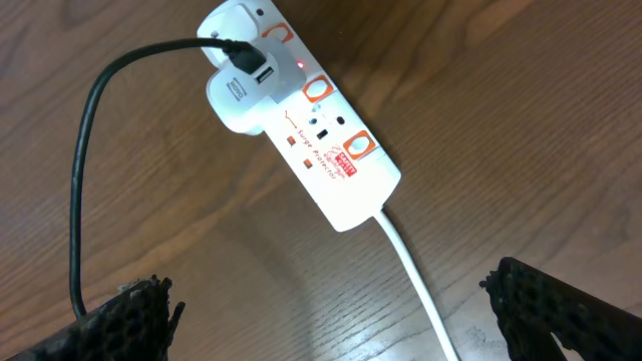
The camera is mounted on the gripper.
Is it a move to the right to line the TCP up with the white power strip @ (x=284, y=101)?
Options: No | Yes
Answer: No
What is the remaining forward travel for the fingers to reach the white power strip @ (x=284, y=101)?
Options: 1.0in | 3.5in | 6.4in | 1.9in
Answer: 6.4in
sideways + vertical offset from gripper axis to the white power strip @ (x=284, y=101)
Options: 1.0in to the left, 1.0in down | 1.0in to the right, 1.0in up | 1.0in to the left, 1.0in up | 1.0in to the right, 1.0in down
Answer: 1.0in to the left, 1.0in up
